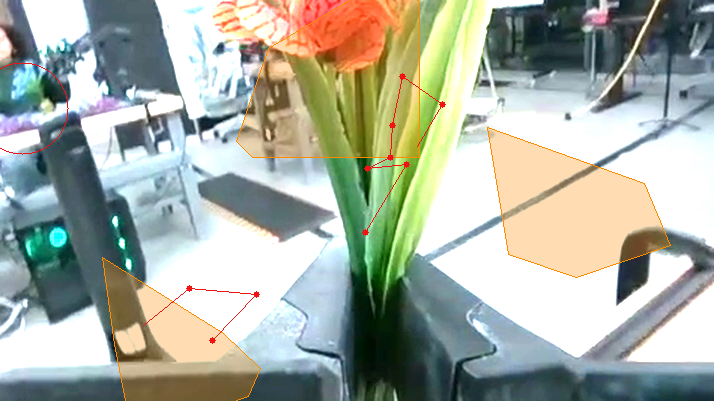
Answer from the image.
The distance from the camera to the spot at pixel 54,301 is seven feet.
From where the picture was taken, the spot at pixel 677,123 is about thirteen feet away.
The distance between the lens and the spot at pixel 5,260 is seven feet.
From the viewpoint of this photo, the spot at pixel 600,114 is fourteen feet away.
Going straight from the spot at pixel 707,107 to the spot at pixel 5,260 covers seventeen feet.
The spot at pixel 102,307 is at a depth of five feet.
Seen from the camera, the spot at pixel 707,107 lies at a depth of fourteen feet.
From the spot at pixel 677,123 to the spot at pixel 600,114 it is two feet.
